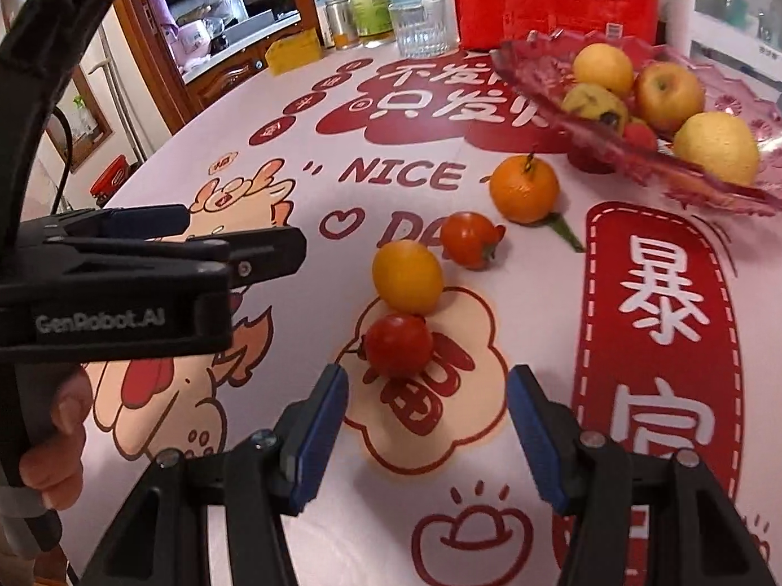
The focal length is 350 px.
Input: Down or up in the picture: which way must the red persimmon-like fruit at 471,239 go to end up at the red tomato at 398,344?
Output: down
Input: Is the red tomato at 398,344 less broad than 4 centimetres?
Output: Yes
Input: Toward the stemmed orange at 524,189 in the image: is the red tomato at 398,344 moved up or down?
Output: up
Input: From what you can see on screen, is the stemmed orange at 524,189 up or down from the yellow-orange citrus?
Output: up
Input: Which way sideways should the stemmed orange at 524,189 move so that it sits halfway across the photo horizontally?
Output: left
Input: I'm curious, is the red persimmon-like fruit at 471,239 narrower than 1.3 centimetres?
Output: No
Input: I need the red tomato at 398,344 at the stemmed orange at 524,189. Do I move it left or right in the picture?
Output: right
